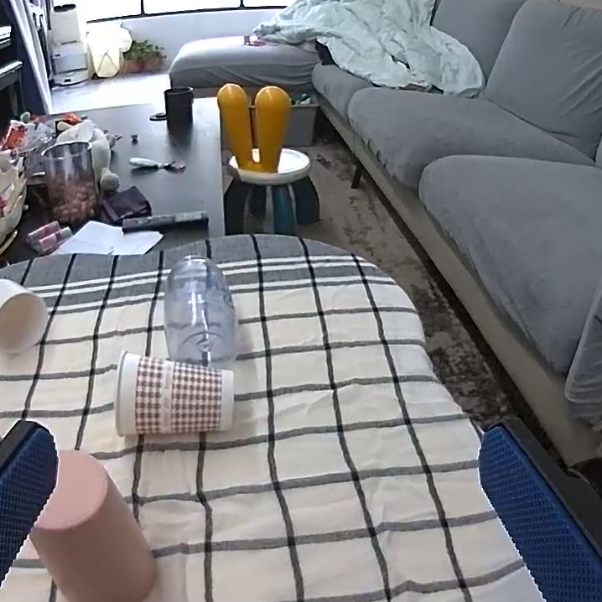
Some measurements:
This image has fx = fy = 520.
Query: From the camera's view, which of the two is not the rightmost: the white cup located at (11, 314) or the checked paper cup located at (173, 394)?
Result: the white cup
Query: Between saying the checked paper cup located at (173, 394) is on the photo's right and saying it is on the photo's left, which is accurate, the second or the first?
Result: the second
